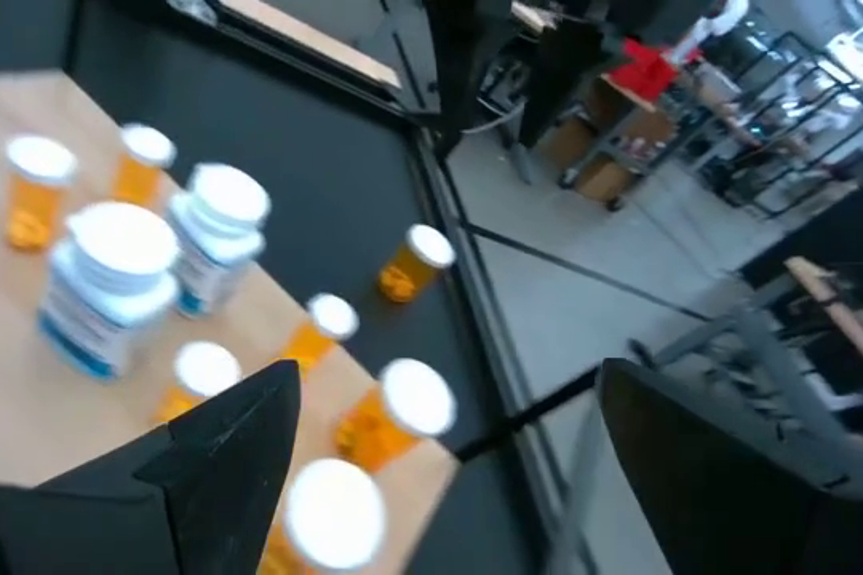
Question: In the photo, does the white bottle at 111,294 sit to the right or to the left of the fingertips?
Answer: Left.

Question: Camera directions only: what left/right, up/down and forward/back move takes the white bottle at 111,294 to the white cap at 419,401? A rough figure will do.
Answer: 135 mm to the right; 59 mm down; 60 mm forward.

